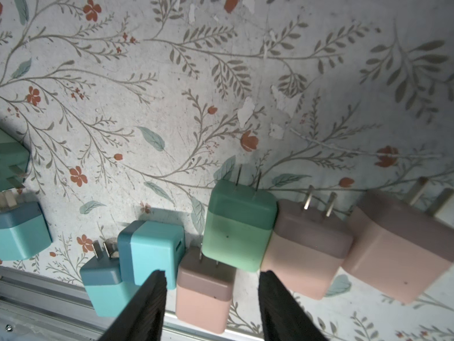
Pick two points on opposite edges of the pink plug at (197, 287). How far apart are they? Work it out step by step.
Physical size ≈ 4.1 cm
Edge pixels: (176, 282), (233, 296)
Size in pixels = √((233 − 176)² + (296 − 282)²) = 59 px
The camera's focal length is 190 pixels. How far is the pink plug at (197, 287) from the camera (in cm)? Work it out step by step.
Depth = focal length × physical size / size in pixels = 190 × 4.1 / 59 = 13.2 cm
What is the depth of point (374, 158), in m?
0.118
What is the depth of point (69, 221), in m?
0.190
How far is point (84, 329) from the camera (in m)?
0.217
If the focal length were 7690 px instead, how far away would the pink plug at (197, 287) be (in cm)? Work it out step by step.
Depth = focal length × physical size / size in pixels = 7690 × 4.1 / 59 = 534.4 cm
